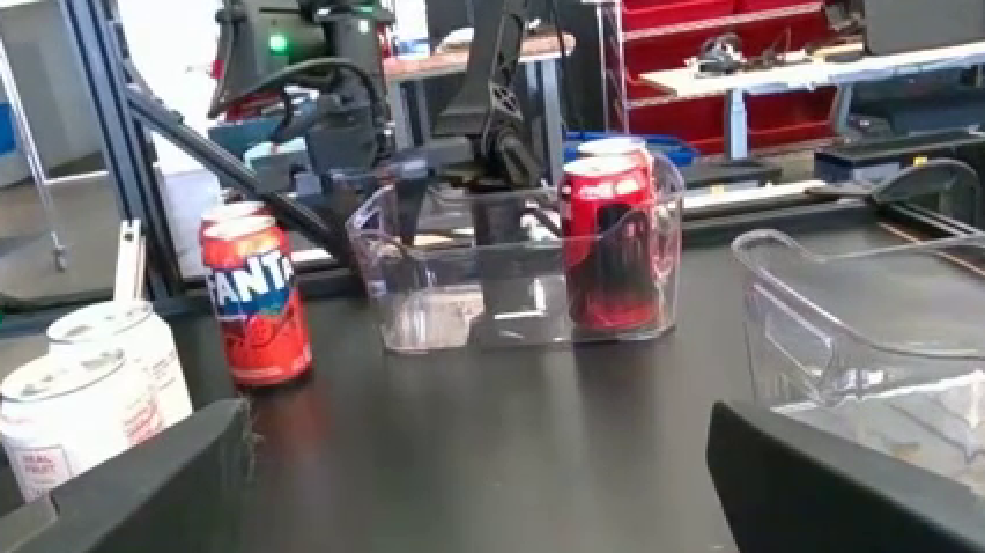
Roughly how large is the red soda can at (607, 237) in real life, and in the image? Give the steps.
True size ~ 12.6 cm
Edges: (604, 155), (612, 329)
Size in the image = sqrt((612 - 604)**2 + (329 - 155)**2) = 174 px
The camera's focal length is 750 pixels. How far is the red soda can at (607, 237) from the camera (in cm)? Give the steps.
Distance = focal length * true size / size in the image = 750 * 12.6 / 174 = 54.3 cm
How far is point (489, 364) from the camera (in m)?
0.555
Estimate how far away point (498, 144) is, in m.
0.689
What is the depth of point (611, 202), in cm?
53.2
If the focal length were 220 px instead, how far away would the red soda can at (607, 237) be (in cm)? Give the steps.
Distance = focal length * true size / size in the image = 220 * 12.6 / 174 = 15.9 cm
